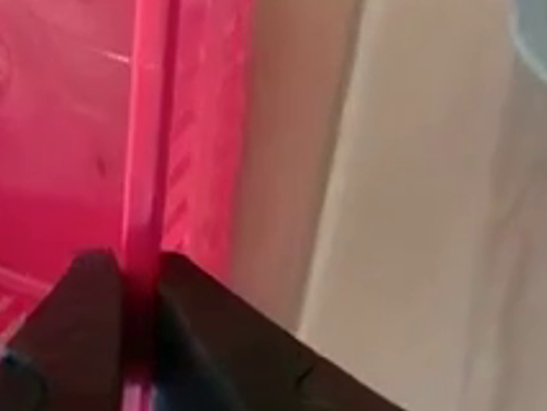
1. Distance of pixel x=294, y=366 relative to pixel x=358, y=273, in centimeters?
24.4cm
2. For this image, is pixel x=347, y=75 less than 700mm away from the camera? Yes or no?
yes
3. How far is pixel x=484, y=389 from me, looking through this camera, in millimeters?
310mm
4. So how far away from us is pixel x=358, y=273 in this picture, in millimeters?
319mm
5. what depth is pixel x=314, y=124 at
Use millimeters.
320mm
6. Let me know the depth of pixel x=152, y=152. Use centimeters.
9.2cm
